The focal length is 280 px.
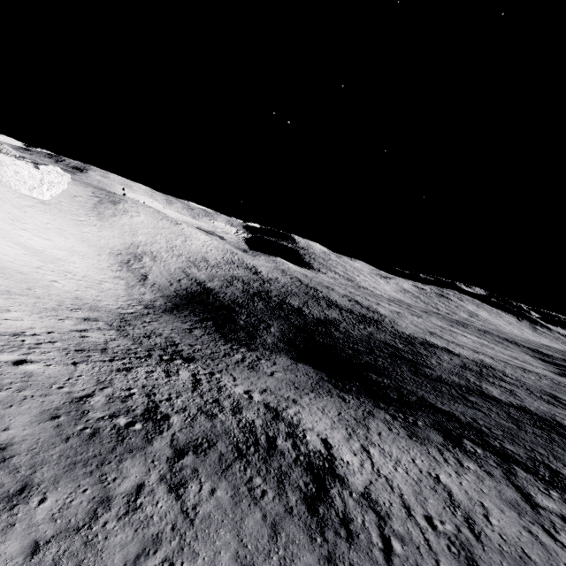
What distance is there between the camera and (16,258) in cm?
4022

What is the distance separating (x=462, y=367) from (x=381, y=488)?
45007mm

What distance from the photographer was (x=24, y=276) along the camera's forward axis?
37.7m

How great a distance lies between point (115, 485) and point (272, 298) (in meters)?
66.8

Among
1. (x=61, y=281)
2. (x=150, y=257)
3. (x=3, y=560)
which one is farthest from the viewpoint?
(x=150, y=257)

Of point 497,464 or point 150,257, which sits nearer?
point 497,464

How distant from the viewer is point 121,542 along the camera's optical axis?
27.1 ft

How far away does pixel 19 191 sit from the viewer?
2393 inches

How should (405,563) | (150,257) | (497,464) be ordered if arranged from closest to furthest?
(405,563) → (497,464) → (150,257)

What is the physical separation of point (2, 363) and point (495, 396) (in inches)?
1994

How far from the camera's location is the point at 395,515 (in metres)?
12.8

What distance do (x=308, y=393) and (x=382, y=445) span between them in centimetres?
915

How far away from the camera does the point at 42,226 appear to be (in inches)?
2196

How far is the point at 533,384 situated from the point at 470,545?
53743 millimetres

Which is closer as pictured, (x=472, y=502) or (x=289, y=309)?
(x=472, y=502)

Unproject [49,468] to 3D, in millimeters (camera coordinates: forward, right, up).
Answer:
(10102, -8350, -6613)

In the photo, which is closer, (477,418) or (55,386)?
(55,386)

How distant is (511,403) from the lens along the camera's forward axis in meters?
36.2

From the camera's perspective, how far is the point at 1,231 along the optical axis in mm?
43219

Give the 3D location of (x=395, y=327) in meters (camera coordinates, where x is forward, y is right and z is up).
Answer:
(77.25, 30.78, -12.19)

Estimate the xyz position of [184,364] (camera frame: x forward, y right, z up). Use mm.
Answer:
(27656, -9636, -7994)

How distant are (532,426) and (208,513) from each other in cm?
3591

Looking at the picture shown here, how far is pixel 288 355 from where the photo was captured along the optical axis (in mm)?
41875
